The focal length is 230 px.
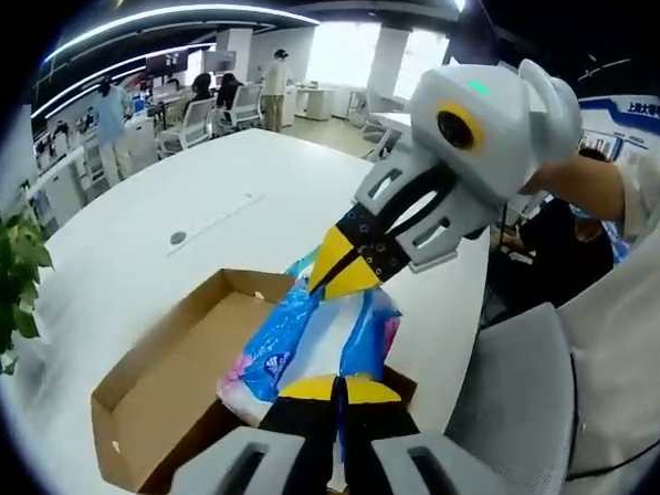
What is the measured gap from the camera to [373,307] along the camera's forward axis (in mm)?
145

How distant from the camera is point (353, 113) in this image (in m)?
4.01

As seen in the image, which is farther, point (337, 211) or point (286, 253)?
point (337, 211)

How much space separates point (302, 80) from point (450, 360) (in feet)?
17.18

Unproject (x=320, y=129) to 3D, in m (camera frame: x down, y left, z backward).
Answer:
(-1.973, 0.183, -3.546)

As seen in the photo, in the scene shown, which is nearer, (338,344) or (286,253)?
(338,344)

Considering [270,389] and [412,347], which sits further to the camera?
[412,347]

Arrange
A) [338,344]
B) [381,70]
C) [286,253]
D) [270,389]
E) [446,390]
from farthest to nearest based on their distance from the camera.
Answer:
[381,70] > [286,253] > [446,390] > [338,344] > [270,389]

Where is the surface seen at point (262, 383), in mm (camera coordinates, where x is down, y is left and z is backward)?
(77, 40, -113)

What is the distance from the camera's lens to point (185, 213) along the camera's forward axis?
49.0cm

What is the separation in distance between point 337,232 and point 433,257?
0.203ft

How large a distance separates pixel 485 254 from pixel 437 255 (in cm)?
53.6

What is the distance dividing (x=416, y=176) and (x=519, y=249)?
43.05 inches

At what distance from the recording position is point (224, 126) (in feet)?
7.97

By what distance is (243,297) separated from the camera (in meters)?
0.31

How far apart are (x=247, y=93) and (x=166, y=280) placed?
277.9cm

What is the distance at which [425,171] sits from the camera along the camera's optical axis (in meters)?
0.13

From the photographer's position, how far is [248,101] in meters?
2.32

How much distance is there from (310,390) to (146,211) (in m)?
0.66

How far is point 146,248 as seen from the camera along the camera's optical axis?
1.293 feet

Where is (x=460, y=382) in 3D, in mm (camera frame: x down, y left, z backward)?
(207, -202, -275)

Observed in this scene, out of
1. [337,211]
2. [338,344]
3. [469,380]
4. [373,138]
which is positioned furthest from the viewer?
[373,138]

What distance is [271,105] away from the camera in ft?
9.42
